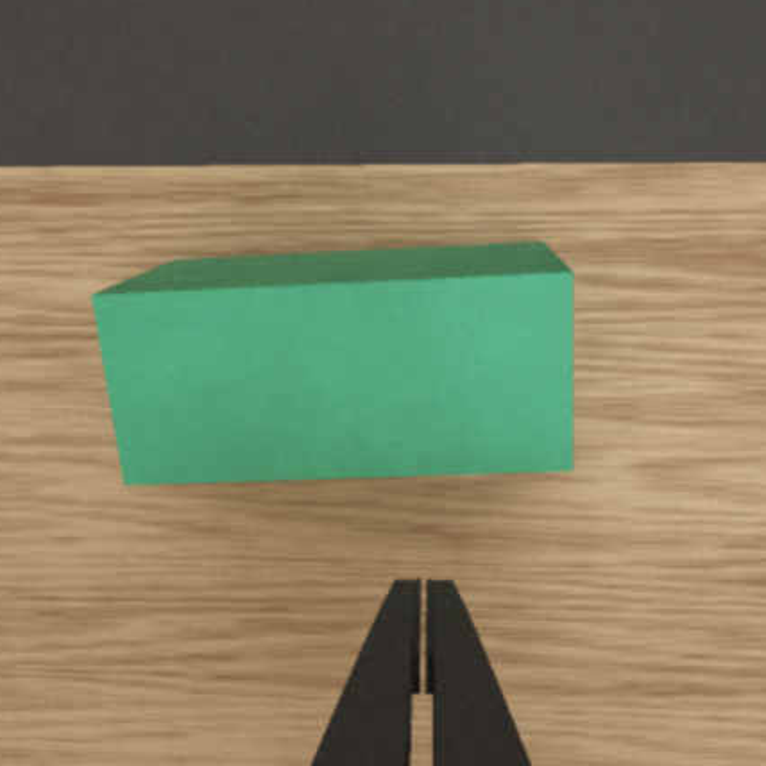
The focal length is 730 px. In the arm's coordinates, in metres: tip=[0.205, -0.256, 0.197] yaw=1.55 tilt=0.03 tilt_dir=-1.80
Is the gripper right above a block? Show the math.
Block: at (342, 365)
Going straight down, the gripper lands at: (432, 428)
Offset right in the image ≈ -0.025 m
Offset up in the image ≈ 0.044 m
Image right, in the arm's axes = (cos(yaw), sin(yaw)) = (cos(1.55), sin(1.55)) = (0.021, 1.000)
Image up, in the arm's axes = (-sin(yaw), cos(yaw)) = (-1.000, 0.021)
Move = offset right * image right + offset up * image up = -0.025 * (0.021, 1.000) + 0.044 * (-1.000, 0.021) = (-0.045, -0.024) m
Goal = tip + move = (0.205, -0.256) + (-0.045, -0.024) = (0.160, -0.280) m
Length of the move = sqrt((-0.045)^2 + (-0.024)^2) = 0.051 m
Lined up (within 0.02 m)? 0.051 >= 0.02, so no
